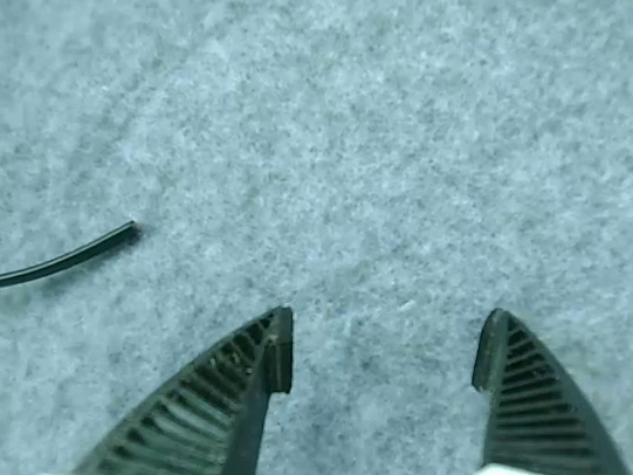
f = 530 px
Question: The spot at (554, 136) from the spot at (549, 242), distance? (Unit: m)
Answer: 0.025

Question: The spot at (259, 232) and the spot at (316, 67): distance? (Unit: m)
Answer: 0.046

Question: Compute the depth of the spot at (259, 232) in camera coordinates. (Unit: m)
Answer: 0.138

Question: Compute the depth of the spot at (218, 119) in camera coordinates. (Unit: m)
Answer: 0.143

Question: What is the true 3D distance from the spot at (149, 298) to the spot at (93, 358)? (Unit: m)
Answer: 0.023

Question: Distance of the spot at (316, 67) from camera < 0.07 meters?
Answer: nope

Question: Could you estimate how far the spot at (149, 298) is from the camera? (Unit: m)
Answer: 0.144

